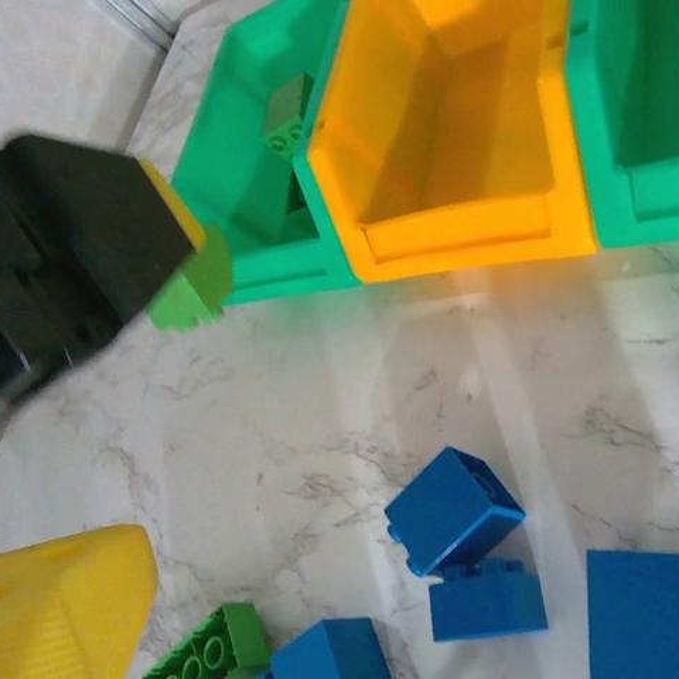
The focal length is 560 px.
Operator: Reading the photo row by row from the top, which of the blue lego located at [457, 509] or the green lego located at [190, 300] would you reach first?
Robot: the green lego
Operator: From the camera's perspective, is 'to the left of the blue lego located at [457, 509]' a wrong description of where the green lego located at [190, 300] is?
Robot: no
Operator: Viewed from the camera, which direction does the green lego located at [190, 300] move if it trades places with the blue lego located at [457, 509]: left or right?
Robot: right
